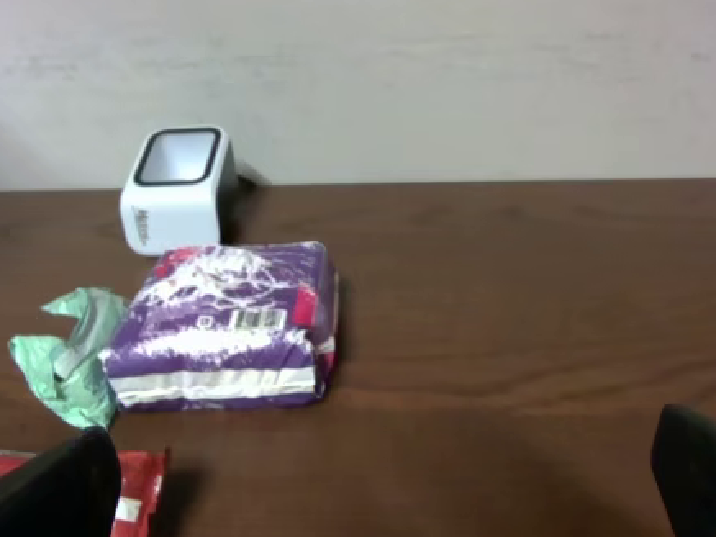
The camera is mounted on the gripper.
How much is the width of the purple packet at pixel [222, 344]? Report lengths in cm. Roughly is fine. Approximately 13 cm
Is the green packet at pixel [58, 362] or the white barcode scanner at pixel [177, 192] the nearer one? The green packet
